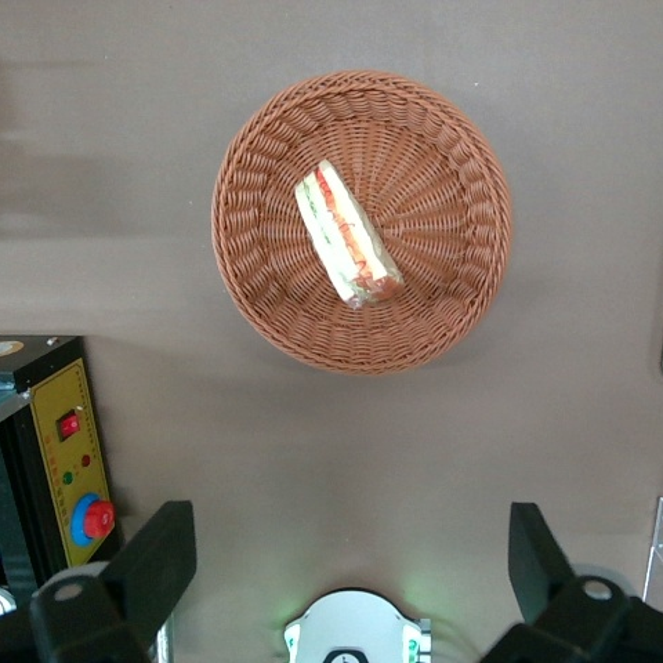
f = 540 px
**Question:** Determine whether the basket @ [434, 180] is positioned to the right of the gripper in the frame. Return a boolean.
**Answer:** true

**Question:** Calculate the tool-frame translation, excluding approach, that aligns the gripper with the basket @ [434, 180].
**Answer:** To line the gripper up with the basket @ [434, 180] in its own frame, it should move 0.054m right and 0.148m up.

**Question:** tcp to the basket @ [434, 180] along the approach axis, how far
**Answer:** Moving straight along its axis, the tool tip reaches the level of the basket @ [434, 180] after 0.415m.

